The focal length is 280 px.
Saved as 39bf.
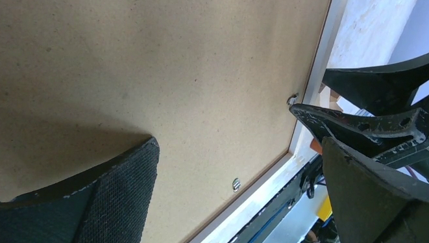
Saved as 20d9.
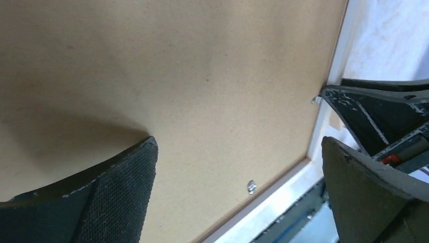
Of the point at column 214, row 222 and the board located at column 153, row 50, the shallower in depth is the board located at column 153, row 50.
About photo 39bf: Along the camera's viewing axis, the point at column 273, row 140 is 29cm out.
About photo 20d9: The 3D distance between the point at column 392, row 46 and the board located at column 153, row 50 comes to 41cm.
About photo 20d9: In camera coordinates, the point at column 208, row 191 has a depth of 22cm.
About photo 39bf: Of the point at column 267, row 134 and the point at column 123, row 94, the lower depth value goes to the point at column 123, row 94.
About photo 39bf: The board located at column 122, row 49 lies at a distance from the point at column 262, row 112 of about 15cm.
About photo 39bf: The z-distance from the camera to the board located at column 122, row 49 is 11cm.
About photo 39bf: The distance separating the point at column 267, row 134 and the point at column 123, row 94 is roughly 17cm.
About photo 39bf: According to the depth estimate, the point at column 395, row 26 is 50cm from the camera.
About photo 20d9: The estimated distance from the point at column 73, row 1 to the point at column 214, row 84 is 9cm.
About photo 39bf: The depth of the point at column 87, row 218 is 8cm.
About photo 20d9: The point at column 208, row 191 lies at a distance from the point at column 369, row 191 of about 15cm.
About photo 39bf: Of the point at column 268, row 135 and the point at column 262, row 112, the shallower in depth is the point at column 262, row 112.
